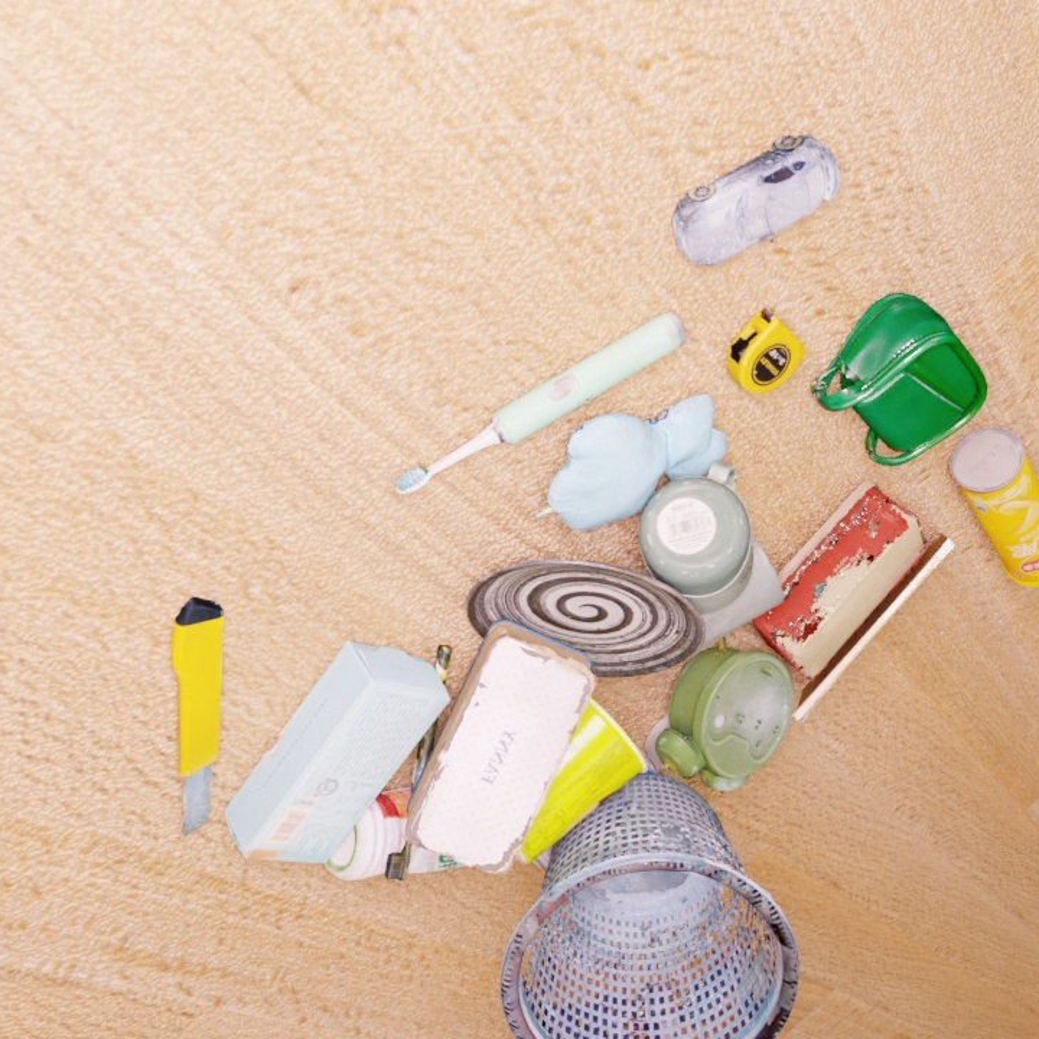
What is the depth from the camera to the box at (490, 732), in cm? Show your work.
Edges: (548, 639), (451, 859)
Actual span across the view ~ 17.5 cm
Span in pixels = sqrt((548 - 451)**2 + (859 - 639)**2) = 240 px
Focal length ~ 1320 px
Distance from the camera = focal length * actual span / span in pixels = 1320 * 17.5 / 240 = 96.2 cm
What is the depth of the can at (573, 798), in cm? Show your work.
Edges: (522, 856), (636, 746)
Actual span across the view ~ 14.4 cm
Span in pixels = sqrt((636 - 522)**2 + (856 - 746)**2) = 158 px
Distance from the camera = focal length * actual span / span in pixels = 1320 * 14.4 / 158 = 120.3 cm
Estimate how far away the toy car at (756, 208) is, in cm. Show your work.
Edges: (677, 244), (832, 155)
Actual span across the view ~ 12.0 cm
Span in pixels = sqrt((832 - 677)**2 + (244 - 155)**2) = 179 px
Distance from the camera = focal length * actual span / span in pixels = 1320 * 12.0 / 179 = 88.5 cm
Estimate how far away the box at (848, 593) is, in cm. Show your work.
Edges: (901, 506), (775, 650)
Actual span across the view ~ 16.9 cm
Span in pixels = sqrt((901 - 775)**2 + (650 - 506)**2) = 191 px
Distance from the camera = focal length * actual span / span in pixels = 1320 * 16.9 / 191 = 116.8 cm
